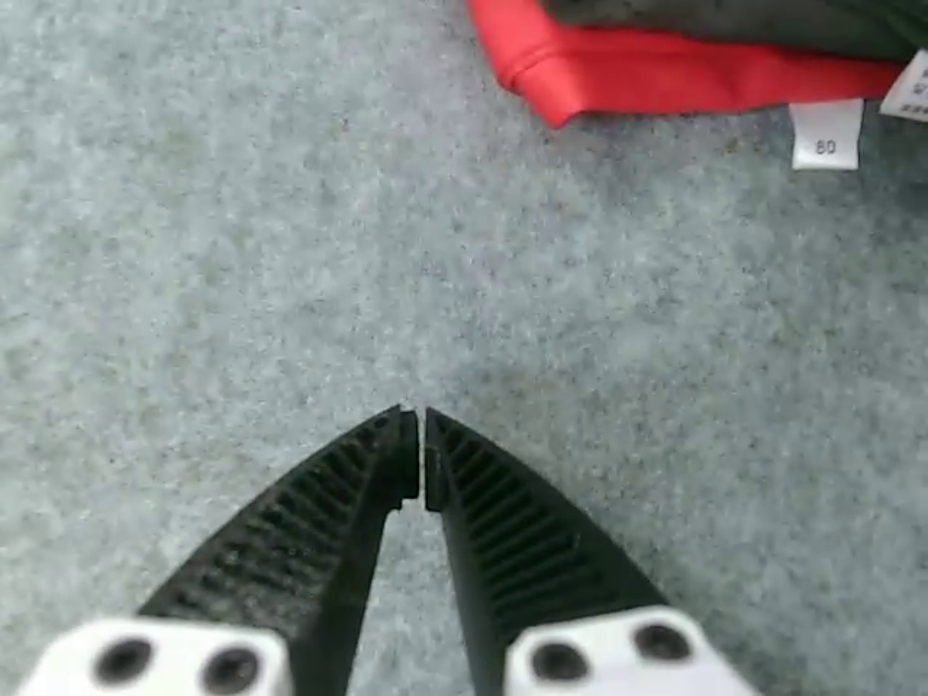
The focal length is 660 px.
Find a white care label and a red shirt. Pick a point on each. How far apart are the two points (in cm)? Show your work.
White care label: pixel (827, 132), depth ~ 13.7 cm
Red shirt: pixel (654, 65), depth ~ 12.8 cm
Offset in the image plane ~ 4.0 cm
Depth offset = 13.7 - 12.8 = 0.9 cm
Straight-line distance = sqrt(offset in the image plane**2 + depth offset**2) = sqrt(4.0**2 + 0.9**2) = 4.1 cm
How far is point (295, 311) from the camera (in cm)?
14.4
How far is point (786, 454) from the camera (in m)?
0.130
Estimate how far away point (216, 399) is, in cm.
14.4
